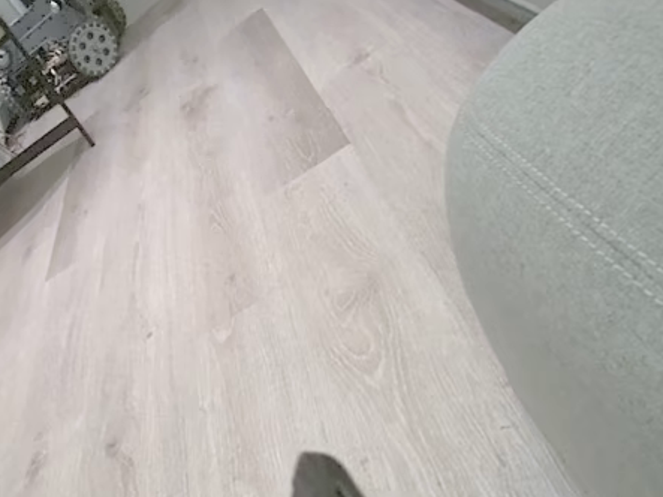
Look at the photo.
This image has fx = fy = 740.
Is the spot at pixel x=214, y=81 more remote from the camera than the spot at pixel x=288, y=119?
Yes
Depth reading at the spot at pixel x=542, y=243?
37 centimetres
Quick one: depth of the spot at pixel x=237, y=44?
230 centimetres
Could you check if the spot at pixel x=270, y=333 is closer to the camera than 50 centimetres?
No
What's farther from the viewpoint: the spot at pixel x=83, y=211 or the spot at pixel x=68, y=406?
The spot at pixel x=83, y=211
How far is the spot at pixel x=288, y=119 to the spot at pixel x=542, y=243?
131 centimetres
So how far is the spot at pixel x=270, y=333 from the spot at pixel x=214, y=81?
127 centimetres
